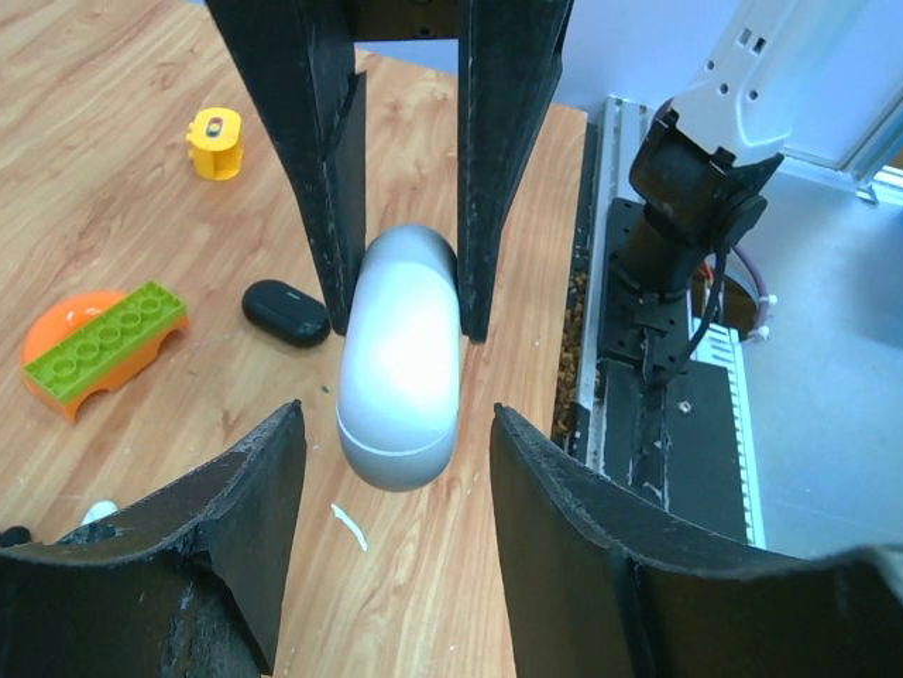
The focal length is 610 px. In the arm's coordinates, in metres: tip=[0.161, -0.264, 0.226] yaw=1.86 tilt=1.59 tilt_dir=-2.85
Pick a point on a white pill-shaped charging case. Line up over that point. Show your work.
White pill-shaped charging case: at (398, 380)
Going straight down, the gripper lands at: (397, 416)
Offset right in the image ≈ -0.004 m
Offset up in the image ≈ -0.017 m (measured in the arm's xy plane; from this camera angle, the point appears above the landing spot)
Image right, in the arm's axes = (cos(yaw), sin(yaw)) = (cos(1.86), sin(1.86)) = (-0.285, 0.958)
Image up, in the arm's axes = (-sin(yaw), cos(yaw)) = (-0.958, -0.285)
Move = offset right × image right + offset up × image up = -0.004 × (-0.285, 0.958) + (-0.017) × (-0.958, -0.285) = (0.017, 0.001) m
Goal = tip + move = (0.161, -0.264) + (0.017, 0.001) = (0.178, -0.263) m
Distance to move = √(0.017² + 0.001²) = 0.017 m
Lined up before moving (within 0.02 m)? 0.017 < 0.02, so yes
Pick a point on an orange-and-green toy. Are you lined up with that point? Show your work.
Orange-and-green toy: at (95, 339)
Going straight down, the gripper lands at: (397, 416)
Offset right in the image ≈ -0.167 m
Offset up in the image ≈ 0.159 m
Image right, in the arm's axes = (cos(yaw), sin(yaw)) = (cos(1.86), sin(1.86)) = (-0.285, 0.958)
Image up, in the arm's axes = (-sin(yaw), cos(yaw)) = (-0.958, -0.285)
Move = offset right × image right + offset up × image up = -0.167 × (-0.285, 0.958) + 0.159 × (-0.958, -0.285) = (-0.105, -0.205) m
Goal = tip + move = (0.161, -0.264) + (-0.105, -0.205) = (0.056, -0.469) m
Distance to move = √((-0.105)² + (-0.205)²) = 0.230 m
Lined up (within 0.02 m)? 0.230 ≥ 0.02, so no
